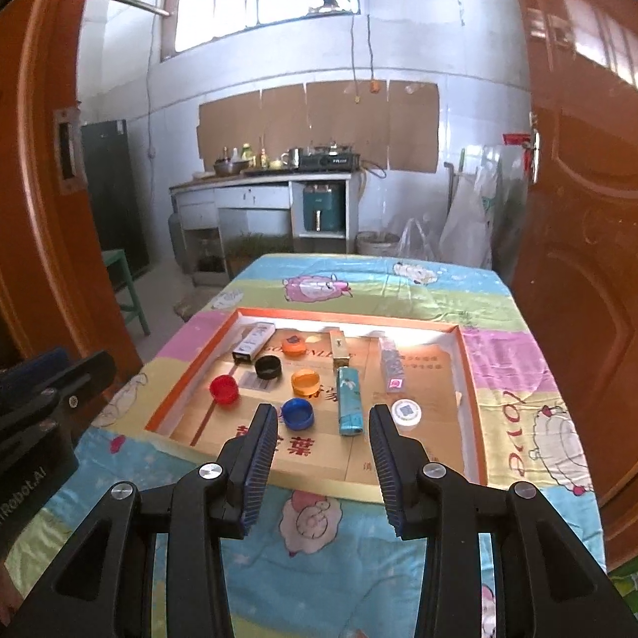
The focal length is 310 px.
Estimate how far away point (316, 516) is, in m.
0.21
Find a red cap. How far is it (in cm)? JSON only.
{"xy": [225, 392], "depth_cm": 30.2}
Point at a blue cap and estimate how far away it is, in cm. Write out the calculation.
Location: (296, 413)
Opposite edges: (292, 398), (303, 429)
Size in pixels = √((303 − 292)² + (429 − 398)²) = 33 px
Real size ≈ 3.1 cm
Depth = focal length × real size / size in pixels = 310 × 3.1 / 33 = 29.1 cm
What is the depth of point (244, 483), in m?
0.08
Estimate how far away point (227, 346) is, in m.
0.38
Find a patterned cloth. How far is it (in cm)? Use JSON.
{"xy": [321, 565], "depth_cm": 17.3}
